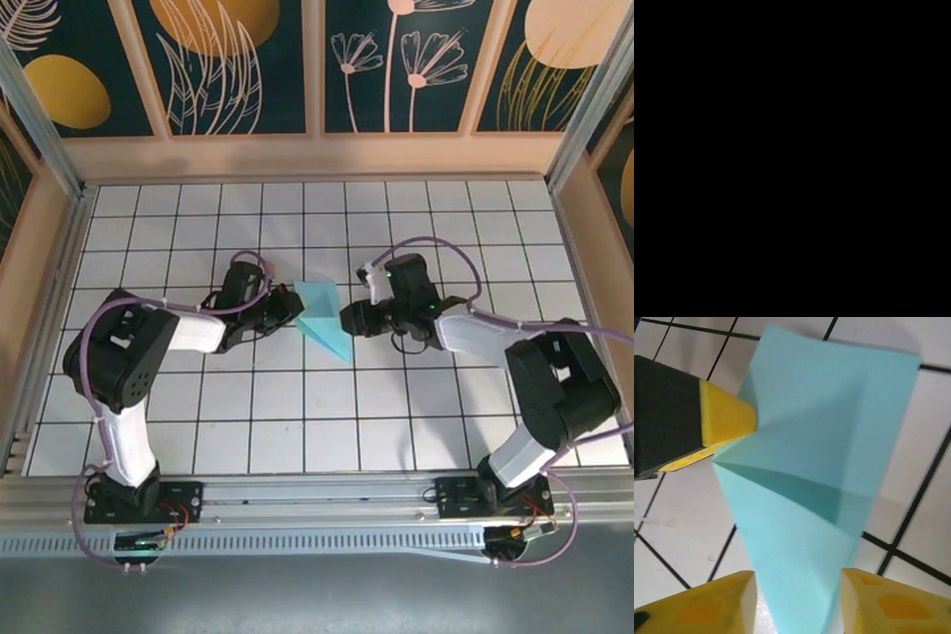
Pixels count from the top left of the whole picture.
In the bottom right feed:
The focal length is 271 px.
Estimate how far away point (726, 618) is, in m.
0.062
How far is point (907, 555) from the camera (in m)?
0.138
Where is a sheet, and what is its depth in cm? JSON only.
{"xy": [825, 433], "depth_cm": 17.3}
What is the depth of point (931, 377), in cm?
14.8
